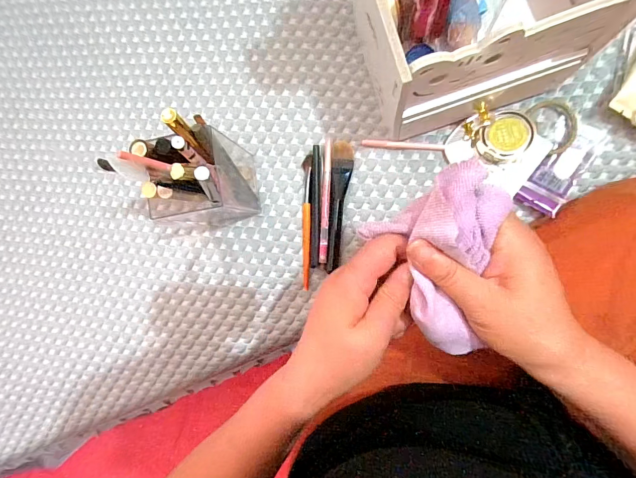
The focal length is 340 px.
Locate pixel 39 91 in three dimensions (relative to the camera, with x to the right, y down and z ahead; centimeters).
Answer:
(-37.6, -19.9, 45.5)

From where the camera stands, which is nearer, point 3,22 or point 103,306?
point 103,306

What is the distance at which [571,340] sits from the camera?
0.201 m

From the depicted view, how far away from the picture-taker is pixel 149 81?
0.423m

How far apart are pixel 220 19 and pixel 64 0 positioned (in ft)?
0.739

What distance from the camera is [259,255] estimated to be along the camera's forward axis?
393mm

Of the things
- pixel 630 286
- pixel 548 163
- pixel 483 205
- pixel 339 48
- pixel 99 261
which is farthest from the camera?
pixel 99 261

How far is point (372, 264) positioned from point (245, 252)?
0.204 m

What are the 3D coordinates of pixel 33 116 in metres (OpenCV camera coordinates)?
(-0.388, -0.167, 0.459)

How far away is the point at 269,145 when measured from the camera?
0.395 meters

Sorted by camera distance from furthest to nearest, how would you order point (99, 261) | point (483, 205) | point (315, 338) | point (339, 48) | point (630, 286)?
point (99, 261) → point (339, 48) → point (630, 286) → point (315, 338) → point (483, 205)

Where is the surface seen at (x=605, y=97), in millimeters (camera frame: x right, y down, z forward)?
(286, -141, 334)

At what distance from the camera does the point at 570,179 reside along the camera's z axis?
339 mm

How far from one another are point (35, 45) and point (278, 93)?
14.04 inches

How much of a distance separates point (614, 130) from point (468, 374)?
11.10 inches

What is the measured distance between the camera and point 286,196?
39.0cm

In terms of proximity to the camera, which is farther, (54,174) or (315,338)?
(54,174)

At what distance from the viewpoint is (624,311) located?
1.016ft

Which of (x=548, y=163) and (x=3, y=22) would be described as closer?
(x=548, y=163)

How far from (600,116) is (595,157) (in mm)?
40

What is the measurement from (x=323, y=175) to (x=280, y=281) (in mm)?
131

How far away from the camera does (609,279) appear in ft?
1.009

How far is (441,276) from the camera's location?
0.217 meters
